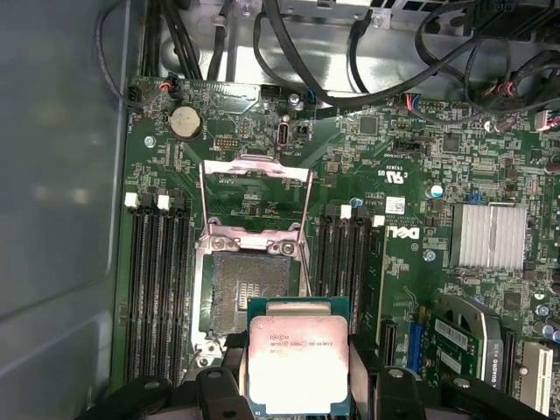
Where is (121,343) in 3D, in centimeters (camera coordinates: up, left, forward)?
(-8.8, 10.8, 23.4)

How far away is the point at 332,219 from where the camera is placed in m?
0.224

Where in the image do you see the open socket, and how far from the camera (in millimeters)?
(249,284), 233 millimeters

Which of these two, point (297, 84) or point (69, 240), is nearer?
point (69, 240)

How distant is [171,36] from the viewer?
0.247 m

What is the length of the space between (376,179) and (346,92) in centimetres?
6.5

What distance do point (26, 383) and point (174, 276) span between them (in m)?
0.096

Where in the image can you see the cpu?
(299, 364)

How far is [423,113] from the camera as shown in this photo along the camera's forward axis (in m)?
0.238

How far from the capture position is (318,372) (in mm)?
145

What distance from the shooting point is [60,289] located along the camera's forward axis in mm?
177

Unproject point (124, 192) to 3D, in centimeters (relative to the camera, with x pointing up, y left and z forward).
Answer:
(1.5, 10.5, 23.4)

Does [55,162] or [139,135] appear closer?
[55,162]

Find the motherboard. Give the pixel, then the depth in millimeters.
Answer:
(395,244), 238 millimeters

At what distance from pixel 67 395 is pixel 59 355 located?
31 mm

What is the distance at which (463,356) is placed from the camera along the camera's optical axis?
17.9cm

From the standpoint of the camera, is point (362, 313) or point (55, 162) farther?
point (362, 313)

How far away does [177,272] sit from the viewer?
0.233m

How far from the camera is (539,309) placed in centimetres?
24.0

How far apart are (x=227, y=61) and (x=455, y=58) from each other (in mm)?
154
